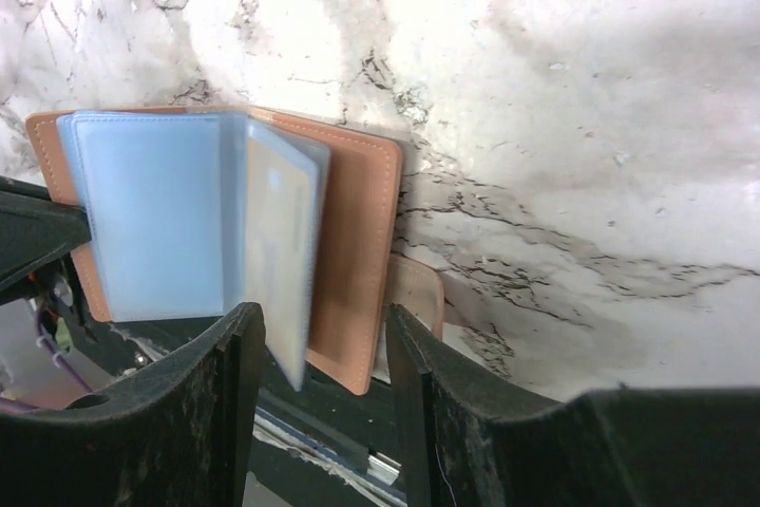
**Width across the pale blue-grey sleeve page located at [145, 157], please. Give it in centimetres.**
5.4 cm

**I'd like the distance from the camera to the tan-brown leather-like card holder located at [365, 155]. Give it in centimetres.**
15.1 cm

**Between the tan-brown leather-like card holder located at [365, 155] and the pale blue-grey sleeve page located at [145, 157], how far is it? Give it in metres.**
0.089 m

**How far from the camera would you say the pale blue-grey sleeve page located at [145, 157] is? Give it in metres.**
0.178 m

